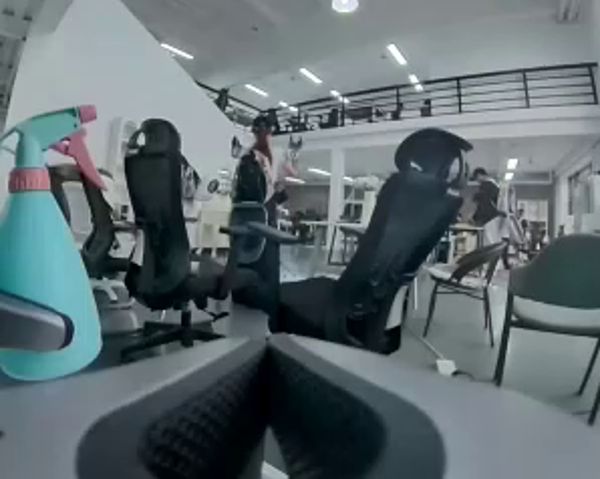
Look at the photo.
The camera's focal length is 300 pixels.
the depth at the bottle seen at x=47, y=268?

Maybe 6.8 in.

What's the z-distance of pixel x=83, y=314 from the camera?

Maybe 7.6 in.

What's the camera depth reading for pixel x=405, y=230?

Depth: 38.3 in.

